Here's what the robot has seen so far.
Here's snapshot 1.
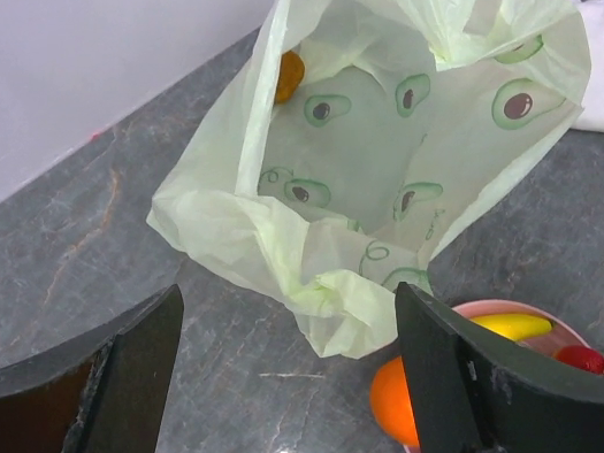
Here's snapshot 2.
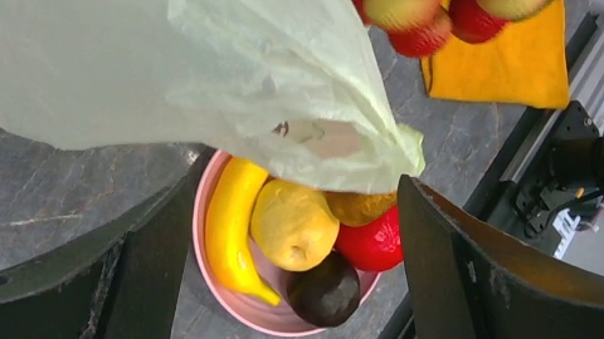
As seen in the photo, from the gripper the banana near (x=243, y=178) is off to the left.
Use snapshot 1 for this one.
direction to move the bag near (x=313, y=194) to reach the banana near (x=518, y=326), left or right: right
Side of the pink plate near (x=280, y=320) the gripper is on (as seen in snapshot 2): right
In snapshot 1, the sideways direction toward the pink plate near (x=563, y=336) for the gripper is right.
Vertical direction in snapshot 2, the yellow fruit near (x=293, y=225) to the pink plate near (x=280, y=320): down.
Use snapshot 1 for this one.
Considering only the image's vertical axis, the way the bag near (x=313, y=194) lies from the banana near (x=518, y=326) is up.
